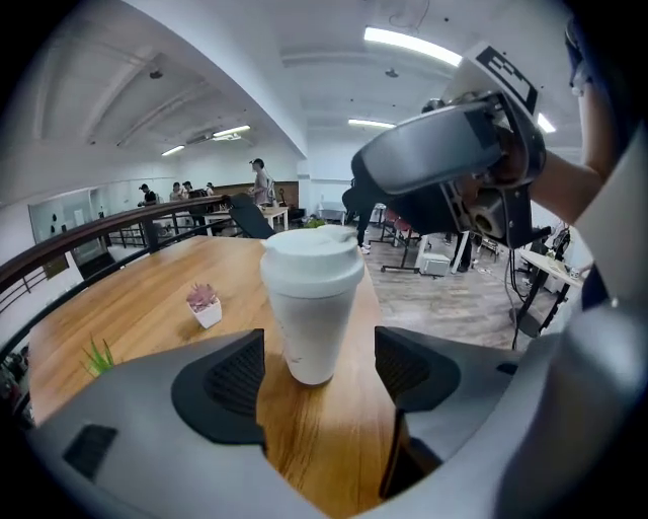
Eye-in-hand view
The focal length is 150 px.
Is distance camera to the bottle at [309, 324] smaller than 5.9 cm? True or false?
false
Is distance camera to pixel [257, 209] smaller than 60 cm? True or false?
false
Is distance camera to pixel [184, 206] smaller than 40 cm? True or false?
false
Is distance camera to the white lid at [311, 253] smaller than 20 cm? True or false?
true
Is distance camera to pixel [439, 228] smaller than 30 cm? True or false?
true
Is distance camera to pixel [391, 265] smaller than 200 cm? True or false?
false
